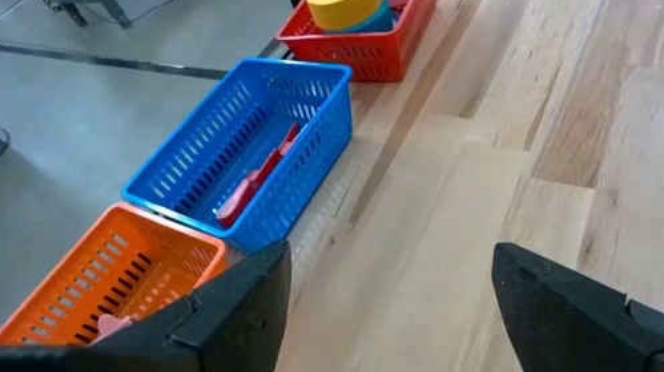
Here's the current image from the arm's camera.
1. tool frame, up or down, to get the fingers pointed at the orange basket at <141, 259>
In the gripper frame, pointing straight at the orange basket at <141, 259> requires the gripper to move down.
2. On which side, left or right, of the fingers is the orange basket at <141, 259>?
Relative to the end effector, the orange basket at <141, 259> falls on the left.
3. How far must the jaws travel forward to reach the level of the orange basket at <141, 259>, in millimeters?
Along the tool axis, the orange basket at <141, 259> sits beyond the tool tip by 179 mm.
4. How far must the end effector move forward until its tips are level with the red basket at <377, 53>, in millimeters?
Along where the gripper points, the separation between its tips and the red basket at <377, 53> is 271 mm.
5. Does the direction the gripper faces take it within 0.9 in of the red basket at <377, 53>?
No.
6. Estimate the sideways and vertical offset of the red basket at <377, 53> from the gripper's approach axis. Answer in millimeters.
The alignment correction needed for the red basket at <377, 53> in the gripper frame is 6 mm to the right and 45 mm up.
